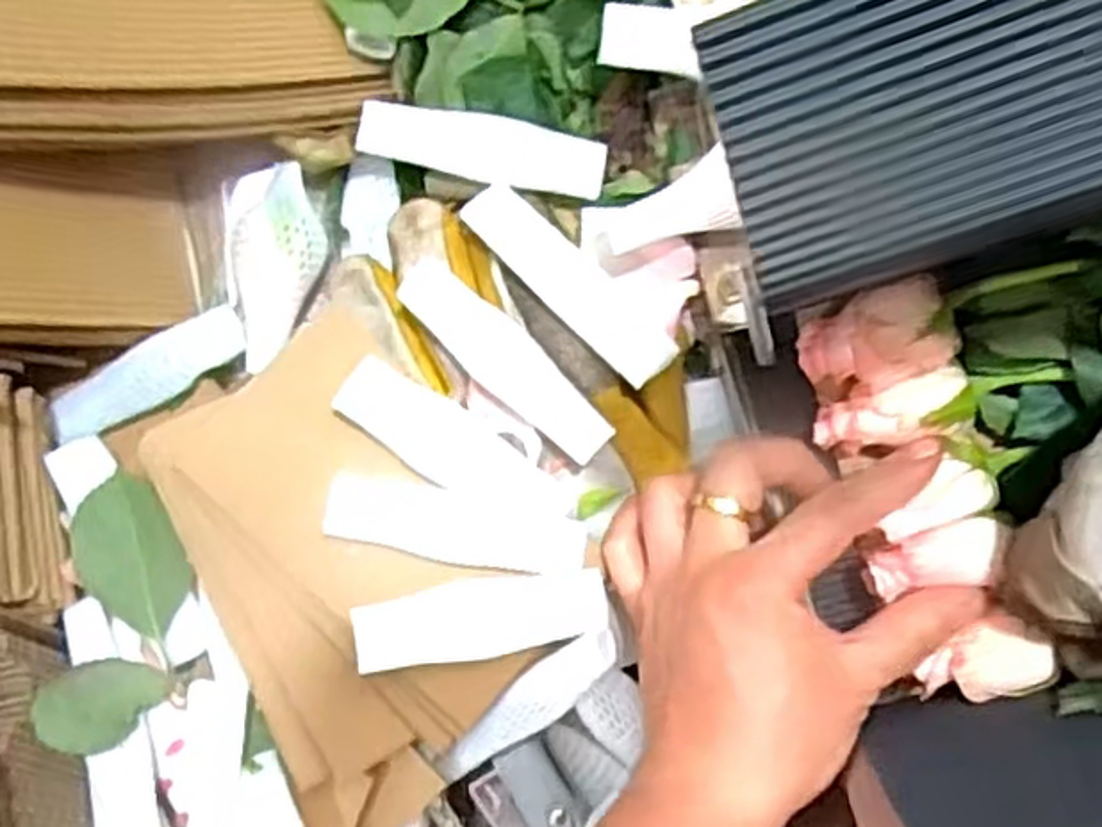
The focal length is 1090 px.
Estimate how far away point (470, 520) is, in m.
0.384
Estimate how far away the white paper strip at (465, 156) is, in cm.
40.0
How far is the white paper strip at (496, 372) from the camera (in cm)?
38.7
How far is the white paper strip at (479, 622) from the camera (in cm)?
37.6
